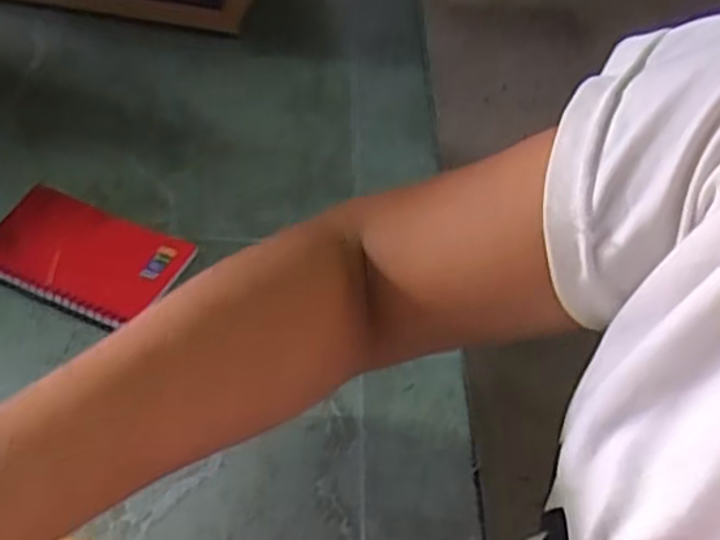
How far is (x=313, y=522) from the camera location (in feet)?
1.375

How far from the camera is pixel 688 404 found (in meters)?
0.251

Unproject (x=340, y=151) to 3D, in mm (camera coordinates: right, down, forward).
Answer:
(-15, -90, 616)

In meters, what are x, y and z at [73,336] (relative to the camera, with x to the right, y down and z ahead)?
(-0.169, 0.039, 0.468)

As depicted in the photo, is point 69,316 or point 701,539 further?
point 69,316

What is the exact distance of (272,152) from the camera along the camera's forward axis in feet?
1.990

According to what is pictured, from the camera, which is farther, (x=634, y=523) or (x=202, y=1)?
(x=202, y=1)

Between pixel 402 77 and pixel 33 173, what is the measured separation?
0.324 meters

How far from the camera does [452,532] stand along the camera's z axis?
425 mm

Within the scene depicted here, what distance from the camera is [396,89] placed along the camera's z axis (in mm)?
693

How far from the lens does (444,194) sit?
1.112 feet

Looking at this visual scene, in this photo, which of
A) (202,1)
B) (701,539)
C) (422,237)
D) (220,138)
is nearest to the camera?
(701,539)

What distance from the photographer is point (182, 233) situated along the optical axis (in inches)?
21.35

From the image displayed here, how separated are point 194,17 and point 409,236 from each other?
0.433 meters

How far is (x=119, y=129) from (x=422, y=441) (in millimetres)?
330

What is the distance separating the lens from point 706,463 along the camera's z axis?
0.786ft

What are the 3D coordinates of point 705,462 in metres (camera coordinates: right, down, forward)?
(0.101, 0.057, 0.240)

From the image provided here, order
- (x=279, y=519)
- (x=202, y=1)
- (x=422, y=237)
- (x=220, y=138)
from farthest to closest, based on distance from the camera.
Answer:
(x=202, y=1), (x=220, y=138), (x=279, y=519), (x=422, y=237)

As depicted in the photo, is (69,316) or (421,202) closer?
(421,202)

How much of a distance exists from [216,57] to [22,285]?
0.264 m

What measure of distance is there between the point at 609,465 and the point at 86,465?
16.7cm

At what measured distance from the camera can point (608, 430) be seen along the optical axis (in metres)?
0.270

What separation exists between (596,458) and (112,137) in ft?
1.469
